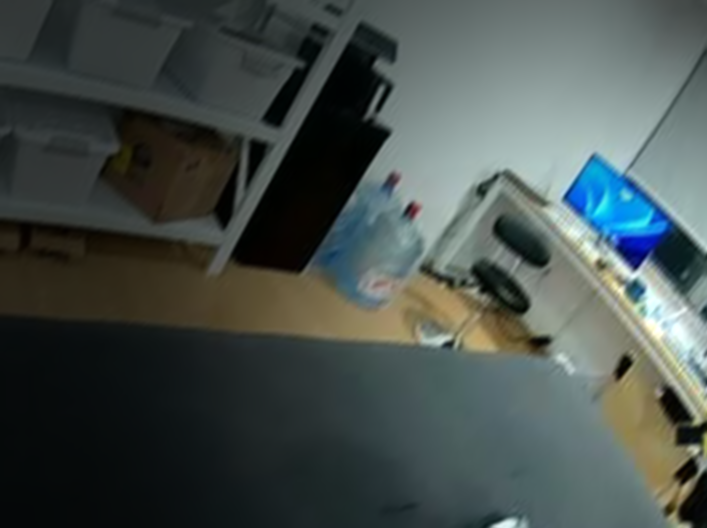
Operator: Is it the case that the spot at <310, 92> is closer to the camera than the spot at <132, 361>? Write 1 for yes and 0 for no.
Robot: 0
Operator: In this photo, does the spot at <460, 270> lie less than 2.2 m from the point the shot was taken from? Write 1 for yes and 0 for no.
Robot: 0
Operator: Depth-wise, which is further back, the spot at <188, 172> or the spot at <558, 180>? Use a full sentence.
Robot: Comparing the spot at <558, 180> and the spot at <188, 172>, the more distant object is the spot at <558, 180>.
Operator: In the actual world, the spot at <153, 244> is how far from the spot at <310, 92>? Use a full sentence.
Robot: The segment joining the spot at <153, 244> and the spot at <310, 92> has a length of 0.74 m.
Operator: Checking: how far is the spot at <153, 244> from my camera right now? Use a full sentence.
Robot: The camera sees the spot at <153, 244> at a depth of 1.82 m.
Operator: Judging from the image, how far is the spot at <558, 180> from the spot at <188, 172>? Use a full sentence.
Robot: The straight-line distance between the spot at <558, 180> and the spot at <188, 172> is 2.40 m.
